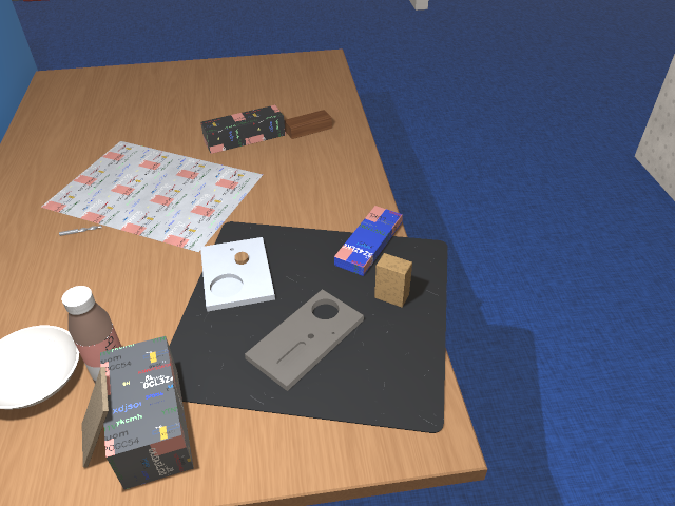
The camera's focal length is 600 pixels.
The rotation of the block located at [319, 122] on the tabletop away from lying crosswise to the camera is 27°.
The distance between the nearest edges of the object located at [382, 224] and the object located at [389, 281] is 3.1 cm.
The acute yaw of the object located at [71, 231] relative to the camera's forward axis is 75°.
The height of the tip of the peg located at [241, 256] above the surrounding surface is 0.7 cm.
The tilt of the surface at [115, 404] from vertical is 90°.
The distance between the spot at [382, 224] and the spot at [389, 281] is 14.4 cm.
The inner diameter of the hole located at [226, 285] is 4.5 cm.
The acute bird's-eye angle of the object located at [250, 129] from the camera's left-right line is 24°.
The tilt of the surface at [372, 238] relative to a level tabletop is 0°.
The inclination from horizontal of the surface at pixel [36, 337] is 52°.
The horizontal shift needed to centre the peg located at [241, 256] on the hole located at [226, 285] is 5.3 cm.
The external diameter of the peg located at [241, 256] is 2.0 cm.
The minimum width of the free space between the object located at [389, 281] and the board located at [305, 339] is 4.0 cm.
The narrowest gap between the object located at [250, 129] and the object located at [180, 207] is 2.3 cm.
